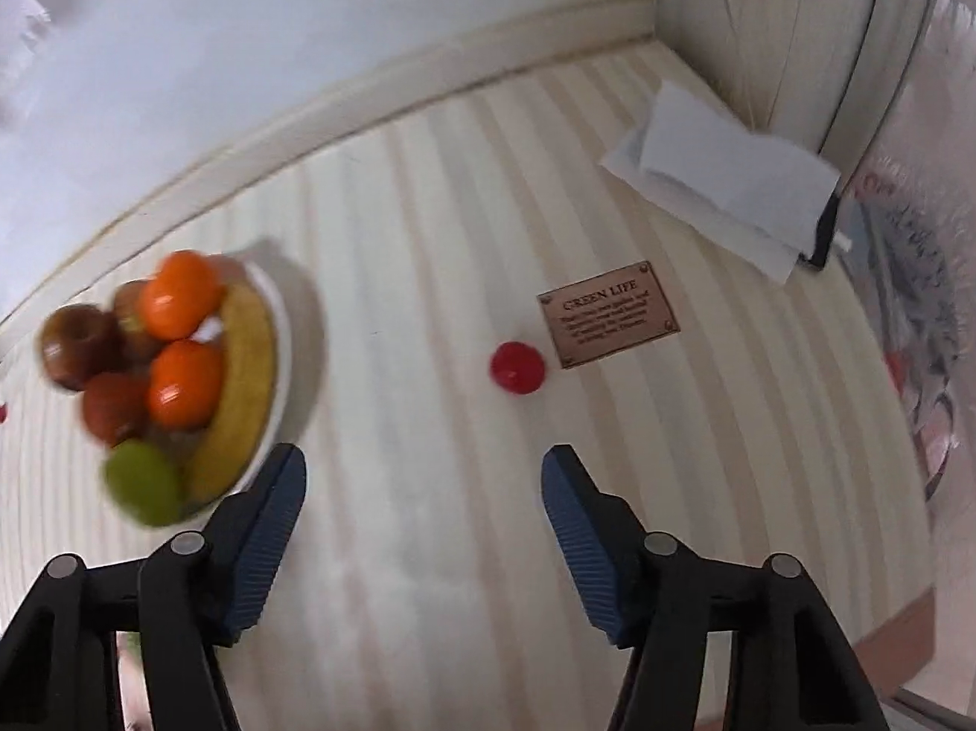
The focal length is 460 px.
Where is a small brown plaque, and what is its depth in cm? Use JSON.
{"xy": [608, 323], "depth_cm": 25.1}
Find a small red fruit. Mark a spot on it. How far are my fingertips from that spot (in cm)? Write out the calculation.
Where the fingertips would meet: pixel (424, 460), depth ≈ 12.9 cm
Small red fruit: pixel (517, 367), depth ≈ 23.9 cm
Forward = object depth − fingertip depth = 23.9 − 12.9 = 11.0 cm
Right of the fingertips ≈ 5.0 cm
Down from the fingertips ≈ -1.9 cm
Straight-line distance = √(forward² + right² + down²) = √(11.0² + 5.0² + (-1.9)²) = 12.2 cm
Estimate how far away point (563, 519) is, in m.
0.092
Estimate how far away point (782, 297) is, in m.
0.217
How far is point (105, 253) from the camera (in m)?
0.418
